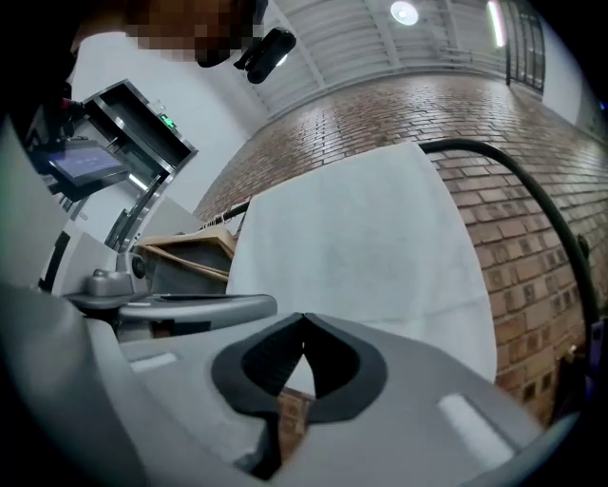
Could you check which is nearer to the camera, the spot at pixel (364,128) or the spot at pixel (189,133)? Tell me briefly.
The spot at pixel (364,128).
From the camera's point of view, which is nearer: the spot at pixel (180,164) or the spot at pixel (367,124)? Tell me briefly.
Looks like the spot at pixel (367,124).
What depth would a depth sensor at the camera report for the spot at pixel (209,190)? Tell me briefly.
Maybe 6.0 ft.
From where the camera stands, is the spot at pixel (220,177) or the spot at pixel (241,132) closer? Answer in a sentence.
That would be the spot at pixel (220,177).
